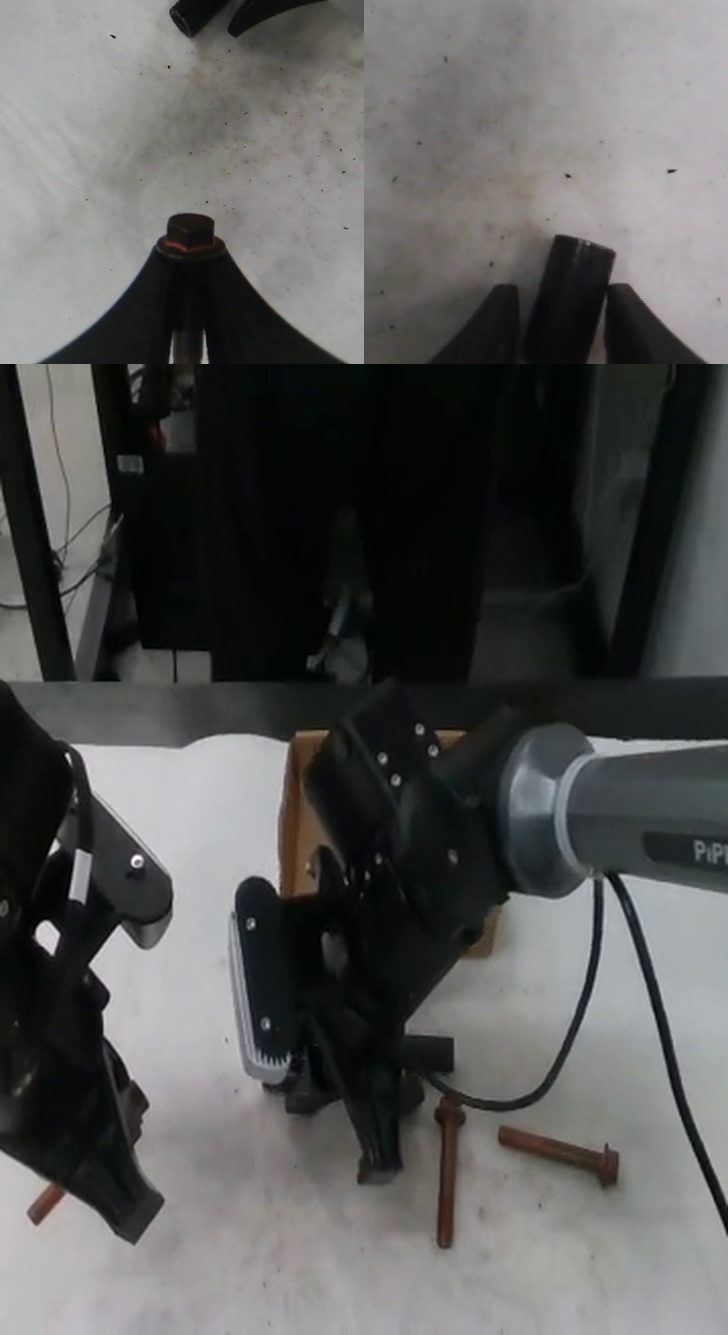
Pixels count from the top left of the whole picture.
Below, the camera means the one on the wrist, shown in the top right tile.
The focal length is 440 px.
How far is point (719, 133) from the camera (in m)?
0.14
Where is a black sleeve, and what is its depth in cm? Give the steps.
Position in the image: (571, 315)
Endpoints: (536, 297), (599, 316)
Size in pixels = √((599 − 536)² + (316 − 297)²) = 66 px
Physical size ≈ 1.7 cm
Depth = focal length × physical size ÷ size in pixels = 440 × 1.7 ÷ 66 = 11.3 cm
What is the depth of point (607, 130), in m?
0.13
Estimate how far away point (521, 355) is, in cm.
12.2
